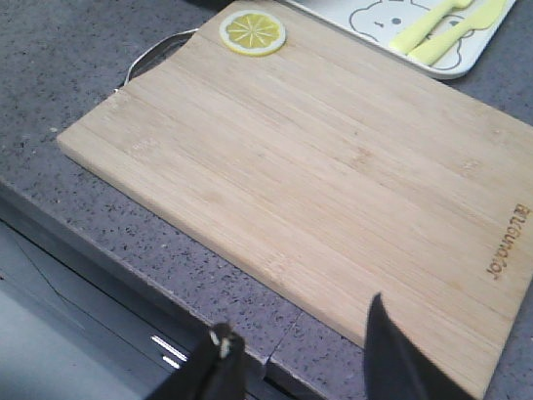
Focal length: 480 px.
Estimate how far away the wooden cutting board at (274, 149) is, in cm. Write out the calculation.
Actual size ≈ 32.6 cm
Edges: (134, 80), (530, 277)
Apparent size = sqrt((530 - 134)^2 + (277 - 80)^2) = 442 px
Depth = focal length * actual size / apparent size = 480 * 32.6 / 442 = 35.4 cm
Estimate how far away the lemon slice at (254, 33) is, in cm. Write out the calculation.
Actual size ≈ 5.7 cm
Edges: (220, 33), (285, 33)
Apparent size = 285 - 220 = 65 px
Depth = focal length * actual size / apparent size = 480 * 5.7 / 65 = 42.1 cm
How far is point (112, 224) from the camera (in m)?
0.332
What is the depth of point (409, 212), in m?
0.341
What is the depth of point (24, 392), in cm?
107.2
